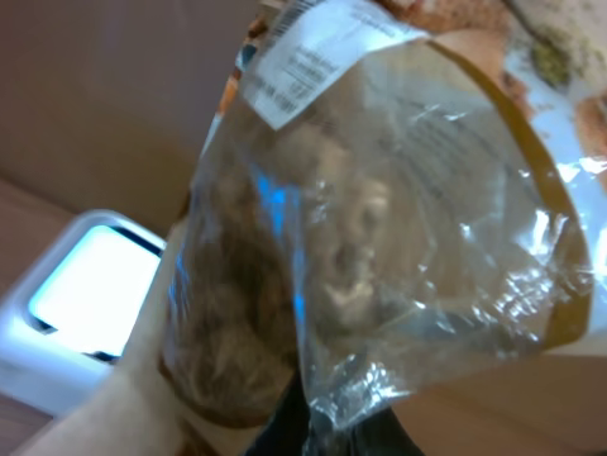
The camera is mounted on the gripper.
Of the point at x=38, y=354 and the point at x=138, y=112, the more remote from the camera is the point at x=138, y=112.
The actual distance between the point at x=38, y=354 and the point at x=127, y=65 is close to 20.8 cm.
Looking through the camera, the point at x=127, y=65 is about 31.0 cm away.
